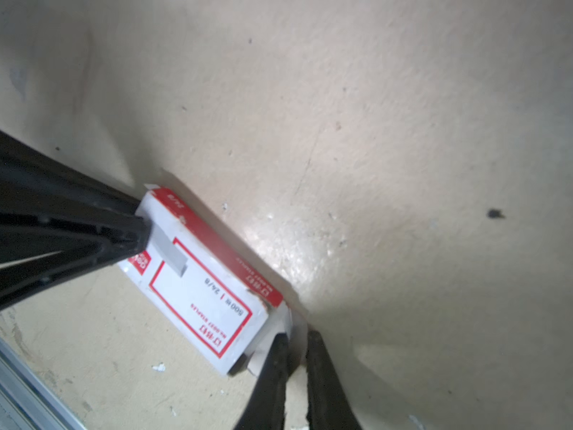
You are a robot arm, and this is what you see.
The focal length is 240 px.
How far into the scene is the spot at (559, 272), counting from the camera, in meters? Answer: 0.067 m
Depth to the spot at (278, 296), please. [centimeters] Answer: 10.1 cm
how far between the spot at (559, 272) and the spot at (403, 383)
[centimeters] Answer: 6.0 cm
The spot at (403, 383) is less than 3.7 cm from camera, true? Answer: Nope
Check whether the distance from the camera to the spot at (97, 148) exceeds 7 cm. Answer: Yep
